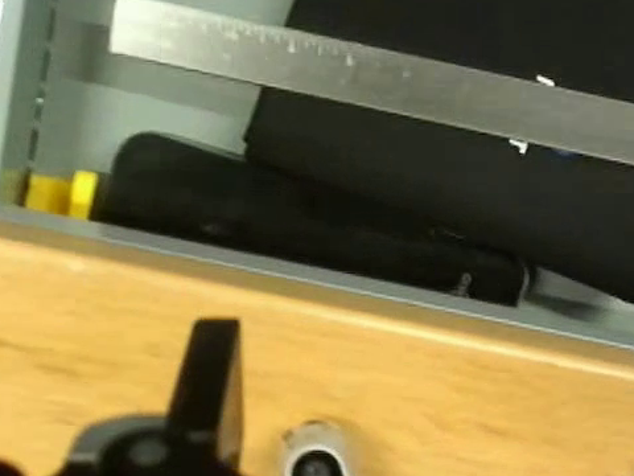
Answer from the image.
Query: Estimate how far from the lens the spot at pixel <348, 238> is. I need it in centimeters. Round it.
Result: 47
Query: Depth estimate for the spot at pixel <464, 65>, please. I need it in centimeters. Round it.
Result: 46
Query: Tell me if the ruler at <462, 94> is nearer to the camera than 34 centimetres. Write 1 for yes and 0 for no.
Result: 0
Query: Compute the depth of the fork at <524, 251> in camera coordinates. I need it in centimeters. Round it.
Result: no fork in this image
